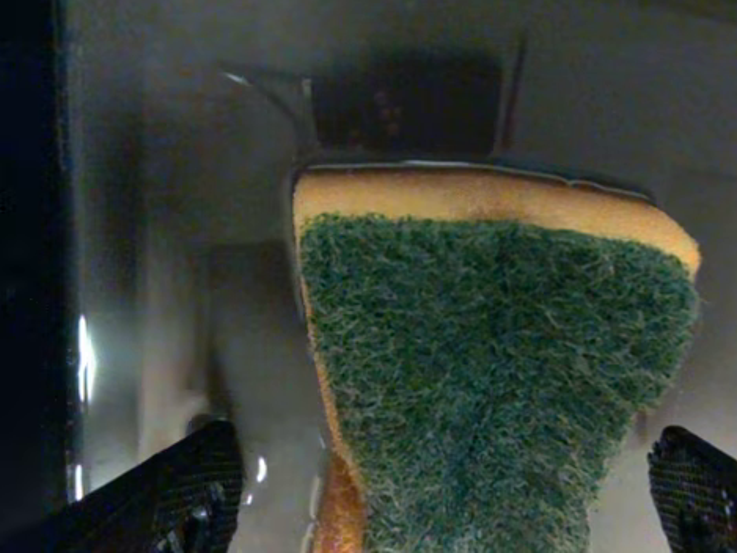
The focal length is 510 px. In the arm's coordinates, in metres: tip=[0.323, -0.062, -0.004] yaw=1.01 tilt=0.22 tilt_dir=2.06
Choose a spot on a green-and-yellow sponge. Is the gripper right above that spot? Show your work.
Green-and-yellow sponge: at (491, 382)
Where the gripper would land: (441, 451)
Gap right in the picture ≈ 0.007 m
Gap up in the picture ≈ 0.020 m
Picture right, in the arm's axes = (cos(yaw), sin(yaw)) = (cos(1.01), sin(1.01)) = (0.532, 0.847)
Picture up, in the arm's axes = (-sin(yaw), cos(yaw)) = (-0.847, 0.532)
Move = gap right * picture right + gap up * picture up = 0.007 * (0.532, 0.847) + 0.020 * (-0.847, 0.532) = (-0.013, 0.017) m
New position = tip + move = (0.323, -0.062) + (-0.013, 0.017) = (0.310, -0.045) m
Distance to move = sqrt((-0.013)^2 + 0.017^2) = 0.021 m
Lined up (within 0.02 m)? 0.021 >= 0.02, so no
